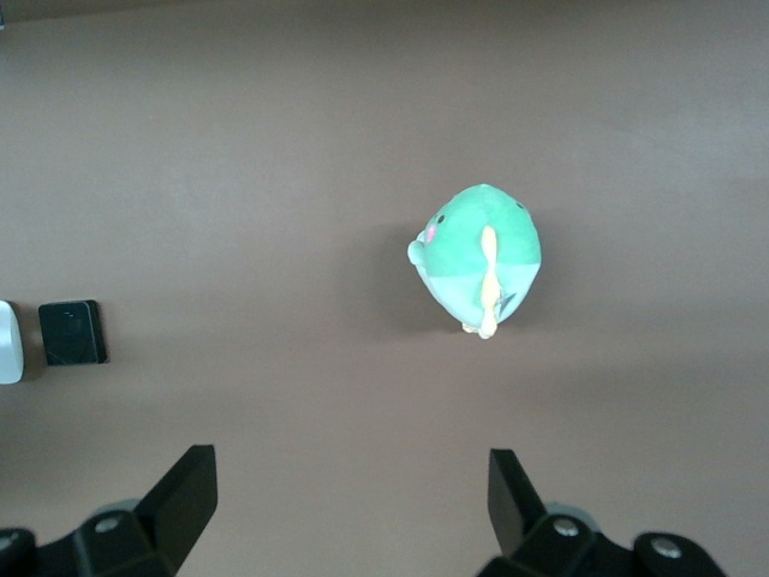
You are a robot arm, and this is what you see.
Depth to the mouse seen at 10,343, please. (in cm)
About 60 cm from the camera.
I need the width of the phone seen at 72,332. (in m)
Probably around 0.08 m.
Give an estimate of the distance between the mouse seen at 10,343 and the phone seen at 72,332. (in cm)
~8 cm
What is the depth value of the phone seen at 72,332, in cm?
Approximately 60 cm.
